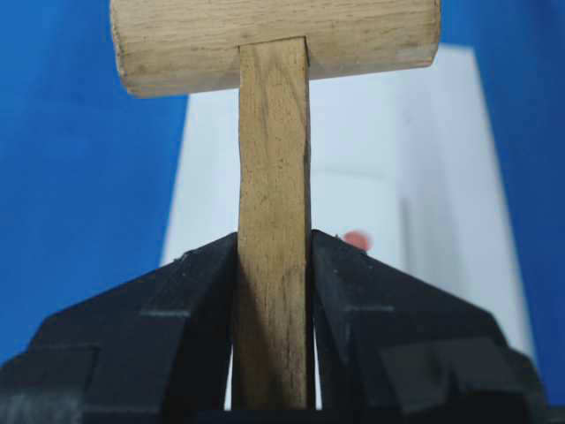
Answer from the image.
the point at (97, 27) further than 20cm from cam yes
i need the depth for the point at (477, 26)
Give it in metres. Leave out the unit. 0.516
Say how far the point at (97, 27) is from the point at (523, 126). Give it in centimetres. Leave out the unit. 34.5
